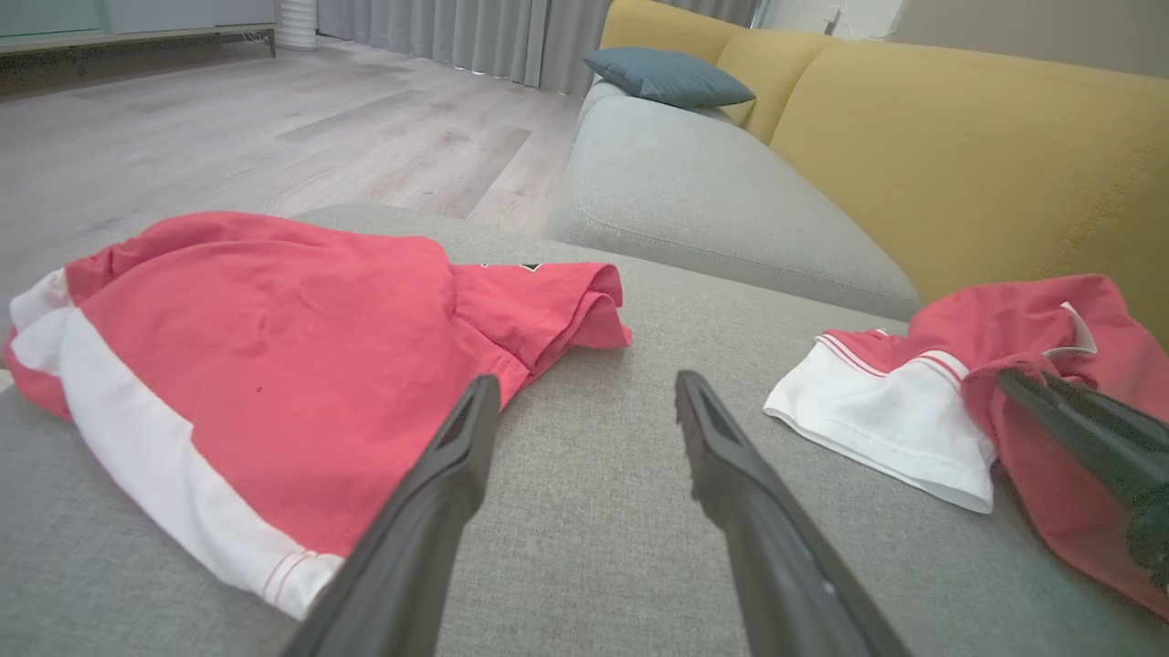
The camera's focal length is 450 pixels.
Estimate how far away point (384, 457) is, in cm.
17.7
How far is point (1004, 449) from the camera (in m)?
0.24
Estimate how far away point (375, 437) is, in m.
0.19
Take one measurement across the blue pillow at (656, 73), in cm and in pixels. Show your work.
Physical size ≈ 64.8 cm
Edge pixels: (585, 55), (755, 99)
Apparent size = √((755 − 585)² + (99 − 55)²) = 176 px
